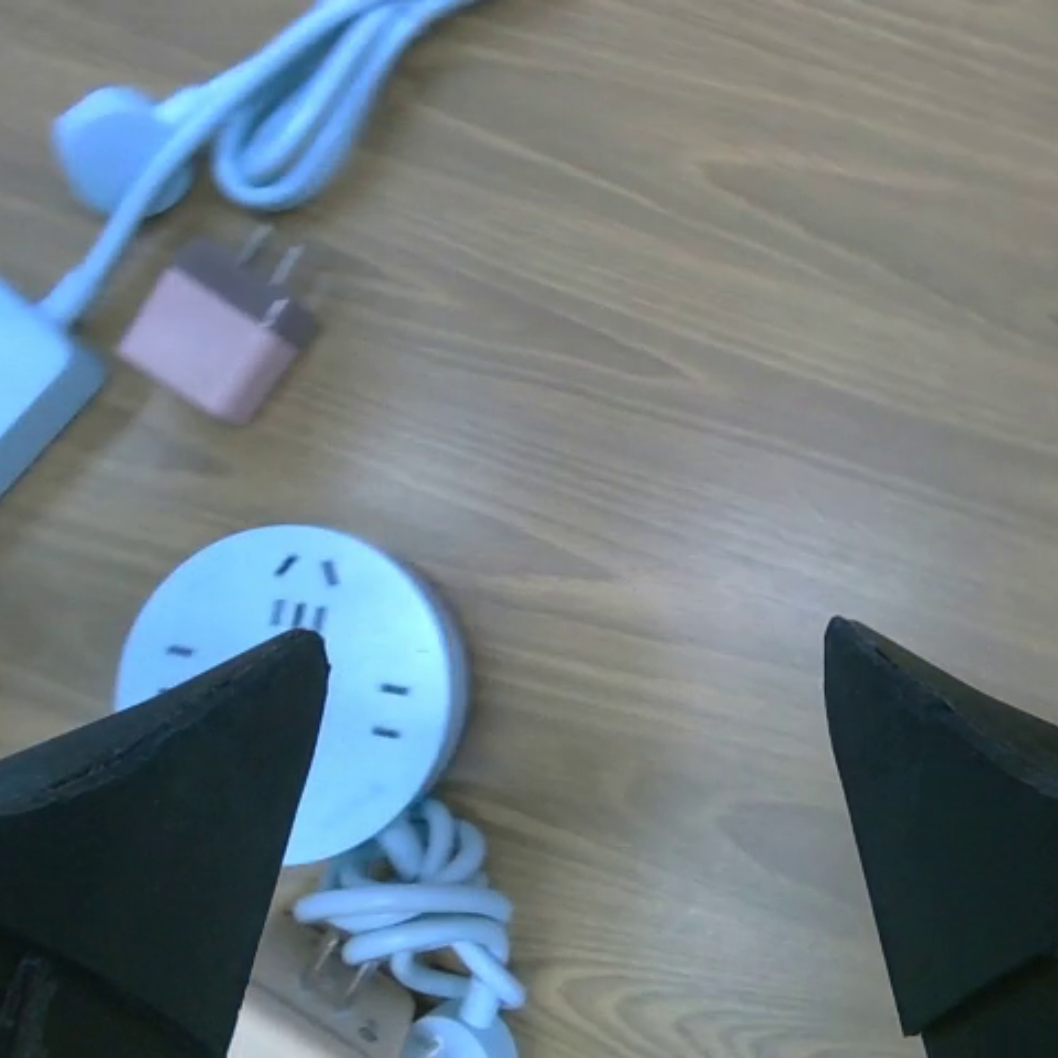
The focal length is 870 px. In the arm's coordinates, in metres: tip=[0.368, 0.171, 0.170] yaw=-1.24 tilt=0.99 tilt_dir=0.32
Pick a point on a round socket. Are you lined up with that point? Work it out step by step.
Round socket: at (375, 686)
Spot straight below the gripper: (586, 644)
Error right in the picture ≈ -0.062 m
Error up in the picture ≈ -0.011 m
Picture right, in the arm's axes = (cos(yaw), sin(yaw)) = (cos(-1.24), sin(-1.24)) = (0.325, -0.946)
Picture up, in the arm's axes = (-sin(yaw), cos(yaw)) = (0.946, 0.325)
Move = error right × picture right + error up × picture up = -0.062 × (0.325, -0.946) + (-0.011) × (0.946, 0.325) = (-0.031, 0.055) m
Goal = tip + move = (0.368, 0.171) + (-0.031, 0.055) = (0.337, 0.226) m
Distance to move = √((-0.031)² + 0.055²) = 0.063 m
Lined up (within 0.02 m)? 0.063 ≥ 0.02, so no
